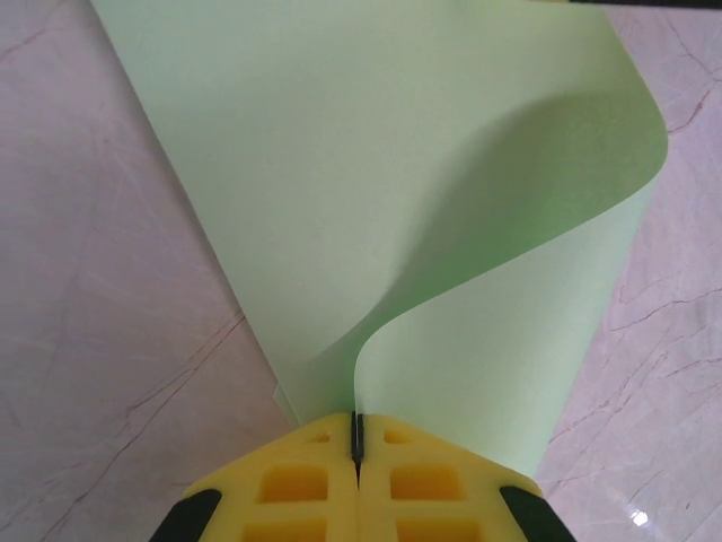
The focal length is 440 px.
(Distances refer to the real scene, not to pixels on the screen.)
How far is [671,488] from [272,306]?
157mm

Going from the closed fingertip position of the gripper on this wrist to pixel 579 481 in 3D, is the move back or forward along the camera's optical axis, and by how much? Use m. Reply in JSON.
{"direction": "forward", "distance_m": 0.037}

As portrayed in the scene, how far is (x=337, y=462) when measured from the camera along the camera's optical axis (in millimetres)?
70

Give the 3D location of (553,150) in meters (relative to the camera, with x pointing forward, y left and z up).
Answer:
(0.098, -0.044, 0.027)

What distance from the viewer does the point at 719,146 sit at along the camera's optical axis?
0.132 m

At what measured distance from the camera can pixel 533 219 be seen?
100 mm

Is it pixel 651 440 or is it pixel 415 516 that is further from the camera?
pixel 651 440

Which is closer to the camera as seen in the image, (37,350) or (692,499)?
(37,350)

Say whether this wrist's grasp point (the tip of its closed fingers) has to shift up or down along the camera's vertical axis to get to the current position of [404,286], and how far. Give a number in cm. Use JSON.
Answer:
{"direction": "up", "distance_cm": 3.2}

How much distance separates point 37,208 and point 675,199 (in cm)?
15.5

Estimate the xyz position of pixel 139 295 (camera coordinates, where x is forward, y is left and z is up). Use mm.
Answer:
(75, 37, -4)

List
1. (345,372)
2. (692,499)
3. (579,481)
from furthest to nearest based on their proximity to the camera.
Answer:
(692,499) > (579,481) > (345,372)

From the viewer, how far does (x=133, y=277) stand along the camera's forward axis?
0.074m

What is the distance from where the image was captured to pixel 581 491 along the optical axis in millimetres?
131

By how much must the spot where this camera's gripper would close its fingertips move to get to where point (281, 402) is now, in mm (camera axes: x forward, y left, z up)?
(-5, 15, 9)

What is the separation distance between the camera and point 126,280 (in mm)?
74

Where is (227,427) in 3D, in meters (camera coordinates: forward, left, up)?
(0.084, 0.024, -0.030)

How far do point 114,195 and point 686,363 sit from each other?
6.65 inches

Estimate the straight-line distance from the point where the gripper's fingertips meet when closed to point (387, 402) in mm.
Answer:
10

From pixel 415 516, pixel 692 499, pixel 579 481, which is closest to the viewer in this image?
pixel 415 516

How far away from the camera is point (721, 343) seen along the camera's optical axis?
14.9 centimetres

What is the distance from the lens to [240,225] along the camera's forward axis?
0.077 meters

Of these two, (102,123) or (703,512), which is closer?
(102,123)

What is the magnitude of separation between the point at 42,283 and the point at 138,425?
0.029m

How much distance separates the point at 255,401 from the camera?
8.6 cm

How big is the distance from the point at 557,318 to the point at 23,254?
0.110 m
